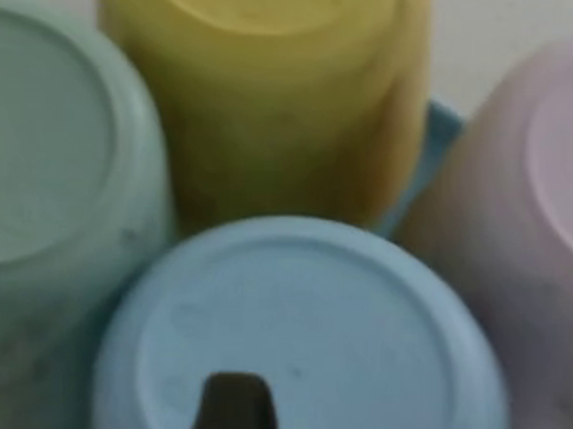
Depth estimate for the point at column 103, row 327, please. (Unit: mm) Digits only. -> 190
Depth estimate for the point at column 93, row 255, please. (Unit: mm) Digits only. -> 176
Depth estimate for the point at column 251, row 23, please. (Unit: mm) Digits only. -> 190
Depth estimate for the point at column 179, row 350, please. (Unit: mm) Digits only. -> 170
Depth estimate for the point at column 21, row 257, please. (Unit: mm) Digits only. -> 170
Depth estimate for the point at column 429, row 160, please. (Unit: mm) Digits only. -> 354
